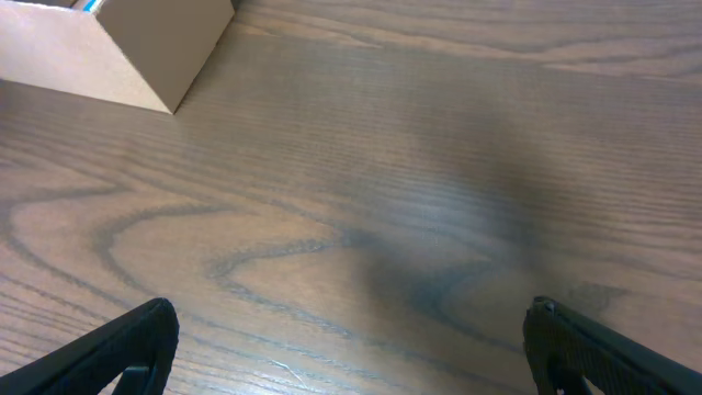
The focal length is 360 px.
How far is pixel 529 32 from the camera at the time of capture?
1.044 ft

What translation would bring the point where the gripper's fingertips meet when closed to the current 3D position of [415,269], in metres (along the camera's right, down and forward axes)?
(0.045, 0.014, 0.140)

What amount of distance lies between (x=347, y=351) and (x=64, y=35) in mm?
286

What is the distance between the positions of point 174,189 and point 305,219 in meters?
0.11

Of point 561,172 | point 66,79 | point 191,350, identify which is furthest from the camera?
point 66,79

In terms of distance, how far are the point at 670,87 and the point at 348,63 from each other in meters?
0.26

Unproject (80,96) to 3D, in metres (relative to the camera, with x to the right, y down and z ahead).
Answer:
(-0.245, -0.092, 0.322)

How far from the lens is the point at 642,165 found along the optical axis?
0.836 feet

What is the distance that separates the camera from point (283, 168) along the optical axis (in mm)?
275

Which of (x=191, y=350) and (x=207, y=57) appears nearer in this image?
(x=191, y=350)

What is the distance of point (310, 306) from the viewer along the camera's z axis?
0.752 feet

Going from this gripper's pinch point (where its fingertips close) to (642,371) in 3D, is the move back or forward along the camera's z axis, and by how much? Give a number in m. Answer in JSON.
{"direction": "back", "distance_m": 0.036}

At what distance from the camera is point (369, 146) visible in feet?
0.91

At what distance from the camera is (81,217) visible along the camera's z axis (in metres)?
0.27

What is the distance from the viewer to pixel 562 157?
0.860ft

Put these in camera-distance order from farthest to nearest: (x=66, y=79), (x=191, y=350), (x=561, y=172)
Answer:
(x=66, y=79)
(x=561, y=172)
(x=191, y=350)

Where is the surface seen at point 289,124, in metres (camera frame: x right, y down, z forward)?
(-0.048, -0.059, 0.293)

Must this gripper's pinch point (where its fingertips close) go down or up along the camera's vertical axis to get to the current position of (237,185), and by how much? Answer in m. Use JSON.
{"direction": "up", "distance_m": 0.042}

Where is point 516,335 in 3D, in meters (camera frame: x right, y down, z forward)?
(0.101, 0.084, 0.213)

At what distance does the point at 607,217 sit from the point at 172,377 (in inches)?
11.85

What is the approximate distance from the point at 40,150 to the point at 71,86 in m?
0.06

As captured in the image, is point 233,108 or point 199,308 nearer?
point 199,308

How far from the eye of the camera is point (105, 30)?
0.23 meters

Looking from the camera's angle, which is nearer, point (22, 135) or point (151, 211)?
point (151, 211)

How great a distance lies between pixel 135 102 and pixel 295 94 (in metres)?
0.14

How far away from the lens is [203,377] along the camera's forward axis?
8.47 inches

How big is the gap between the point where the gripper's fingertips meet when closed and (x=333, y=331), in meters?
0.14
